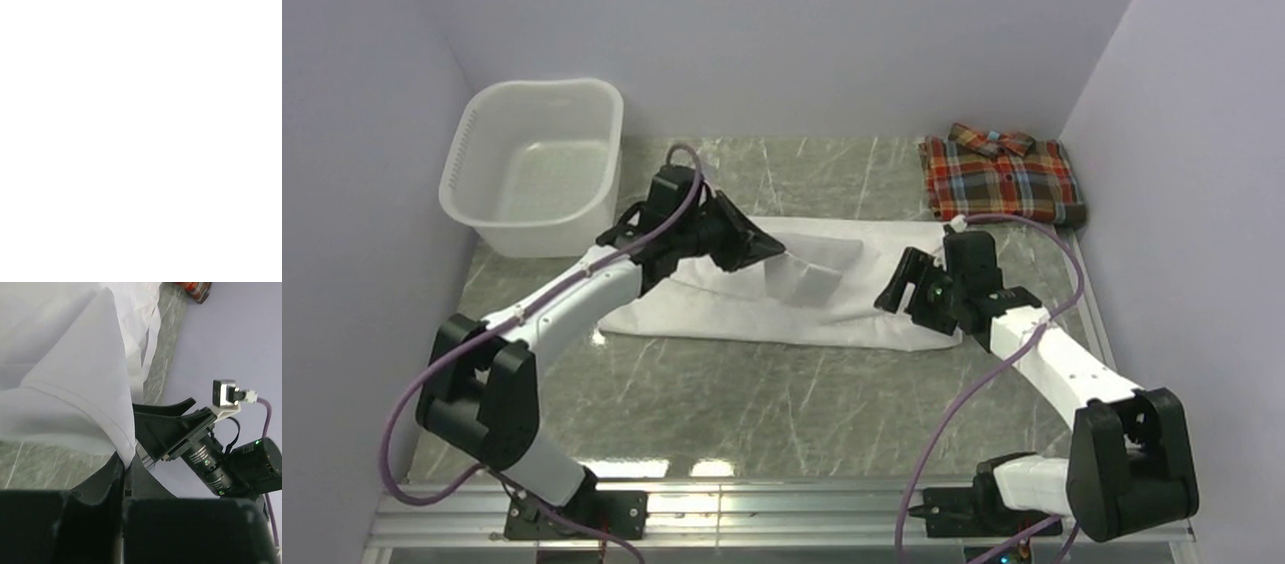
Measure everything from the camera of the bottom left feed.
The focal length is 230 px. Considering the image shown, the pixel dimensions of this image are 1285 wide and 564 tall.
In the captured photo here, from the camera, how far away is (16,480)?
31.8cm

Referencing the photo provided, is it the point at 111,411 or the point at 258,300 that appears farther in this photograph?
the point at 258,300

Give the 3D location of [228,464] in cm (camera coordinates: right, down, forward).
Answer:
(13.0, 6.2, 34.1)

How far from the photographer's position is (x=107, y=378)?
0.536 ft

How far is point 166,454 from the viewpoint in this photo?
1.034 ft

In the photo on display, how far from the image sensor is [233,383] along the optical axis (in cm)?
33.5

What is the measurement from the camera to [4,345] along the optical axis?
0.236 meters

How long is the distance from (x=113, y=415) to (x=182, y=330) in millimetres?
624

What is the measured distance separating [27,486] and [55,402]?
23.1cm

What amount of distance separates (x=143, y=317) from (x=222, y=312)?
319 mm

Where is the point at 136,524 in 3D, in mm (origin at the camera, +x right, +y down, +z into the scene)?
(-1, 14, 32)

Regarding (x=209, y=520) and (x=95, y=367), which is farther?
(x=95, y=367)

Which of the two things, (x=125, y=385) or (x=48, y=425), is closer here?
(x=125, y=385)

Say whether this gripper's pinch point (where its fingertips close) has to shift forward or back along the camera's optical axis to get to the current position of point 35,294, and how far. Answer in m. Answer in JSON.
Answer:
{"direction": "forward", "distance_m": 0.098}

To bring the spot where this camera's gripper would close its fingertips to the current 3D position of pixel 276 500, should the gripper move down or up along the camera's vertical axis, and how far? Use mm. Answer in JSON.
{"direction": "down", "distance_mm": 201}

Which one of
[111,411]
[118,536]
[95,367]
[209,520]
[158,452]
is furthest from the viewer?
[158,452]

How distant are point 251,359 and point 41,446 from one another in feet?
1.856

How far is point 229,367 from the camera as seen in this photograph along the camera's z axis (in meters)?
0.651

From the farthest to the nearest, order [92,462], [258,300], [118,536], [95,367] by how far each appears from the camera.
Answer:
1. [258,300]
2. [92,462]
3. [95,367]
4. [118,536]

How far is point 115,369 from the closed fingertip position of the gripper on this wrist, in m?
0.060

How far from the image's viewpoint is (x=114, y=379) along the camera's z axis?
16.1 centimetres

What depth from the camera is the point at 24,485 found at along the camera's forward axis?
1.097 ft

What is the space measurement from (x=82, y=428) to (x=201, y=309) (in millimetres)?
622

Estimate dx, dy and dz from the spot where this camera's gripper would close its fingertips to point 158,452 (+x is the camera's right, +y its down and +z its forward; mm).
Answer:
(32, 22, 167)

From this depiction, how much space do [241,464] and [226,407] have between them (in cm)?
8.4

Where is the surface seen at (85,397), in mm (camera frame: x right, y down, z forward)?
(-39, -18, 161)

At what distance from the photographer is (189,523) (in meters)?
0.031
